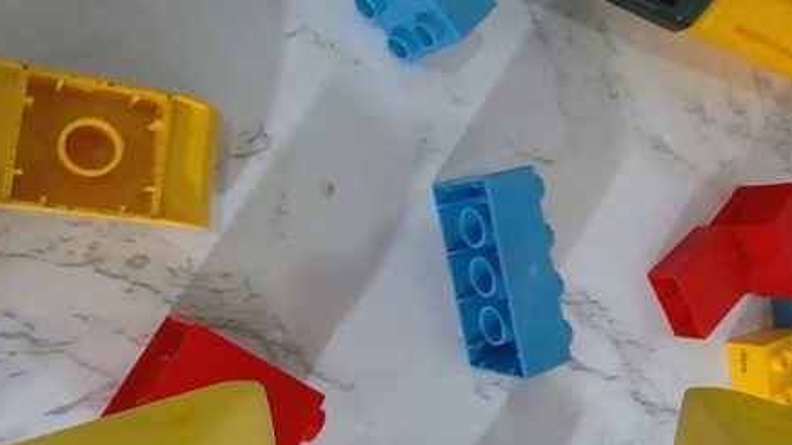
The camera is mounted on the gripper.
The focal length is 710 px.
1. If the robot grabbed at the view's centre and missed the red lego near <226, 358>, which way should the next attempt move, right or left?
left
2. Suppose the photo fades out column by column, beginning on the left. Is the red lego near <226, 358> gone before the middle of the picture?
yes
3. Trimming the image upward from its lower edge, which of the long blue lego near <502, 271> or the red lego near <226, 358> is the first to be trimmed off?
the red lego
